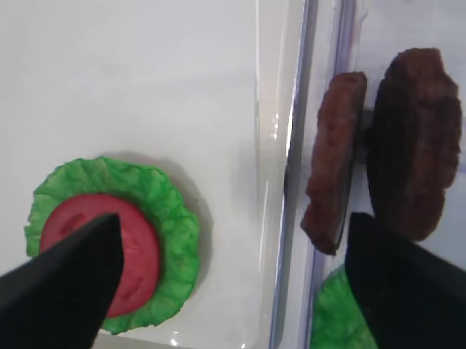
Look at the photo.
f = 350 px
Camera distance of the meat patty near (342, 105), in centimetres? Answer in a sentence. From the viewpoint of this photo, the meat patty near (342, 105) is 15 centimetres away.
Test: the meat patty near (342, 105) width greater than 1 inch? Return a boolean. False
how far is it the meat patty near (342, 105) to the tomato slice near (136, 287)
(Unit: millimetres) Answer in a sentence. The real-world distance between the meat patty near (342, 105) and the tomato slice near (136, 287) is approximately 169 millimetres.
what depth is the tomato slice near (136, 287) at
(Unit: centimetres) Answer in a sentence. The distance from the camera to the tomato slice near (136, 287) is 23 centimetres.
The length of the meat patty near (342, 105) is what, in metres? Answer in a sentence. Measured along its longest side, the meat patty near (342, 105) is about 0.08 metres.
